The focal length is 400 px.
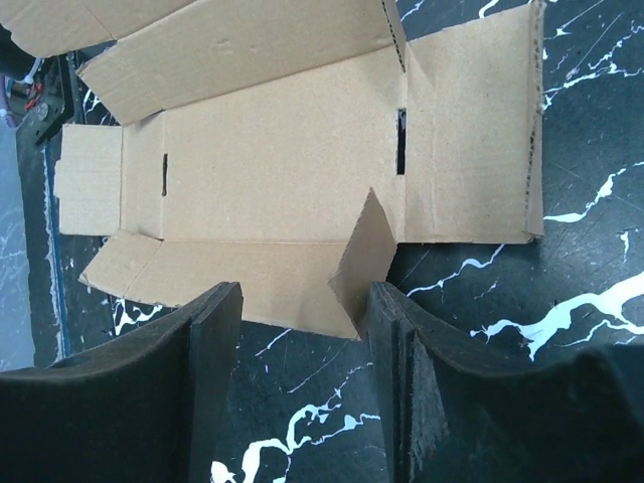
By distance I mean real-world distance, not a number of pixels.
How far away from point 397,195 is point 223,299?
0.293ft

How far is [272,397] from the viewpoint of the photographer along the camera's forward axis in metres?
0.221

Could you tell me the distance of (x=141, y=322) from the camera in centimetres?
29.0

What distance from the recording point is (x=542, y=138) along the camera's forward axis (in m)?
0.166

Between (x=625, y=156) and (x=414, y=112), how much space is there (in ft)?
0.274

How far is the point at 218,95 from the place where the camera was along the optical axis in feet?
0.799

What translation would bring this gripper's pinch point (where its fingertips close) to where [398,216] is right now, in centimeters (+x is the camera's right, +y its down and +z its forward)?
(4.2, -2.9, 2.7)

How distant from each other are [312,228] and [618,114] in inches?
5.45

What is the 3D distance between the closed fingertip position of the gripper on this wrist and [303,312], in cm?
2.8

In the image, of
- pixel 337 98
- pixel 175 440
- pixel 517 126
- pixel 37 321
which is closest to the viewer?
pixel 175 440

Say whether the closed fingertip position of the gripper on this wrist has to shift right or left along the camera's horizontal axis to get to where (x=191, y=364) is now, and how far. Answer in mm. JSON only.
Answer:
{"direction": "left", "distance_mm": 26}

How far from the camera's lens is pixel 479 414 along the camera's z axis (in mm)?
61

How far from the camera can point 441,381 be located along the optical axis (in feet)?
0.255

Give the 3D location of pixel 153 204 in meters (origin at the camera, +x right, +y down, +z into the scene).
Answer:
(-0.120, -0.029, 0.278)

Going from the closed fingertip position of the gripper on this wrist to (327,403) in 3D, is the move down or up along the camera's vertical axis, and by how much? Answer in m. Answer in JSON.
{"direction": "down", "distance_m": 0.064}

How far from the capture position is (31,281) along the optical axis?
0.388 meters

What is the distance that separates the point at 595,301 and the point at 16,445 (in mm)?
175

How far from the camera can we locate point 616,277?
0.148 metres

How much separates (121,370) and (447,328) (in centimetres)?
7.1

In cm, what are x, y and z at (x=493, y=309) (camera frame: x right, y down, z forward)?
(7.3, 2.7, 16.9)

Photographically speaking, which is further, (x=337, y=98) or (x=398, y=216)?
(x=337, y=98)

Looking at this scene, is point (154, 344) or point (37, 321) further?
point (37, 321)

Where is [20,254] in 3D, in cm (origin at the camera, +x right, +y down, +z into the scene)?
(-31.8, 0.9, 41.1)

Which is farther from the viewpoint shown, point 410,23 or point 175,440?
point 410,23

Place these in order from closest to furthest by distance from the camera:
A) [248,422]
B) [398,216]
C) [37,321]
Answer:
1. [398,216]
2. [248,422]
3. [37,321]

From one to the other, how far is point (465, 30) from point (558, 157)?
0.214 ft

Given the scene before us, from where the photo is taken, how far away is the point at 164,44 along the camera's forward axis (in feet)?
0.733
